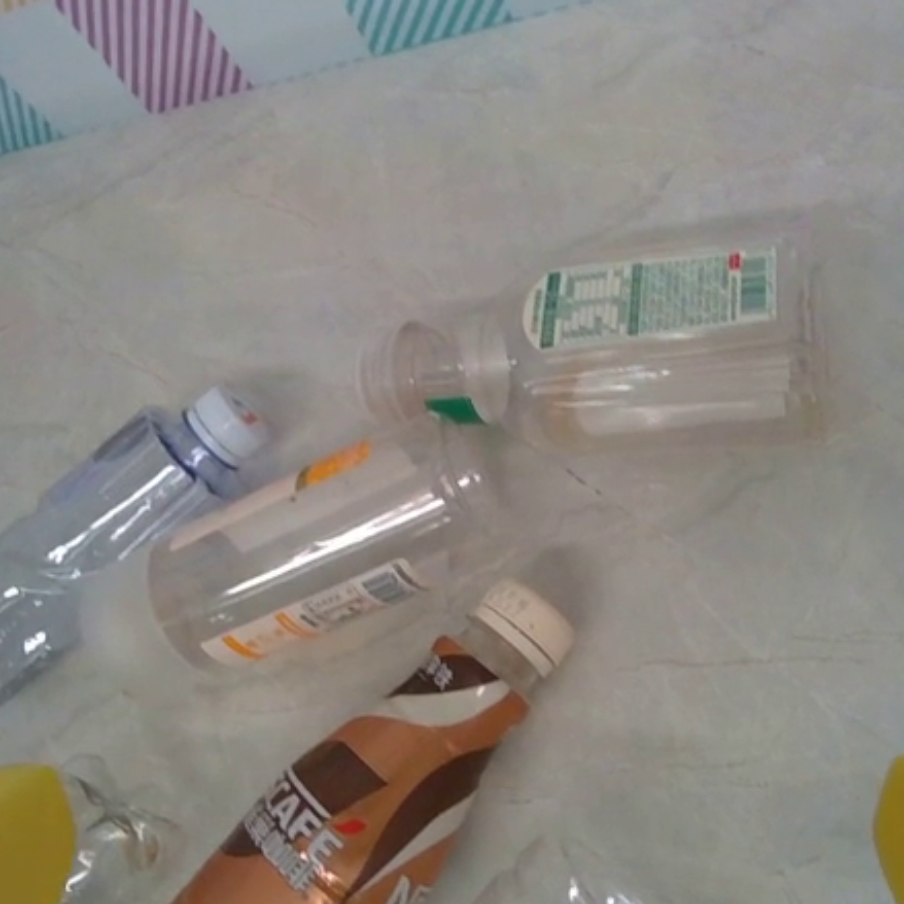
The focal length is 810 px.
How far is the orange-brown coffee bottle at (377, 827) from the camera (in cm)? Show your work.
Actual span: about 5.3 cm
Endpoints: (300, 761), (436, 878)
Span in the image = sqrt((436 - 300)^2 + (878 - 761)^2) = 179 px
Distance from the camera = focal length * actual span / span in the image = 810 * 5.3 / 179 = 24.0 cm
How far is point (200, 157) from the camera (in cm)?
47.9
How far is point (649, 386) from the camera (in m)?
0.253
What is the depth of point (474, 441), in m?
0.324
